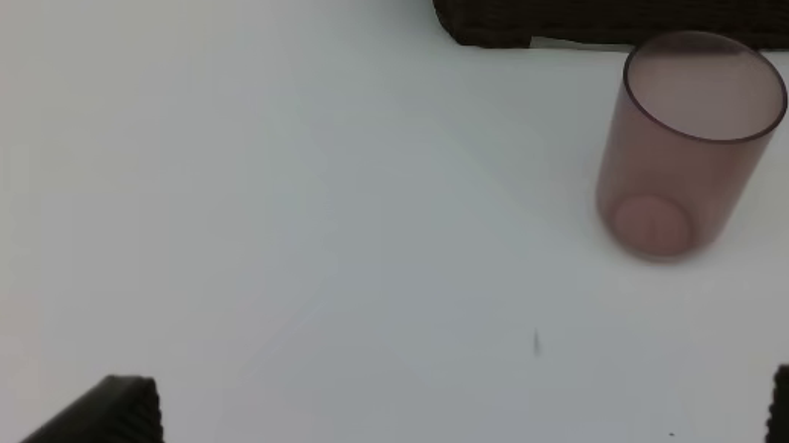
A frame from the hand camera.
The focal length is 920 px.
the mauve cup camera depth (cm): 42.4
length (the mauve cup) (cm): 10.4
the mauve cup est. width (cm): 6.4
